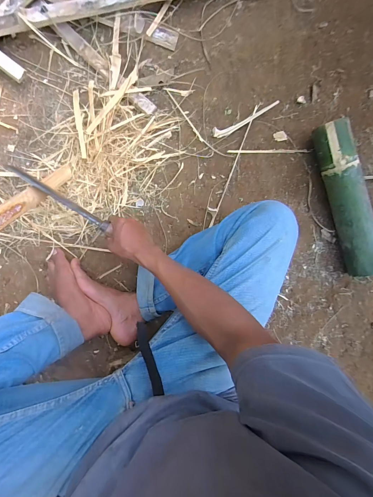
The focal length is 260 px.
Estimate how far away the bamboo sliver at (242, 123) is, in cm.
65.6
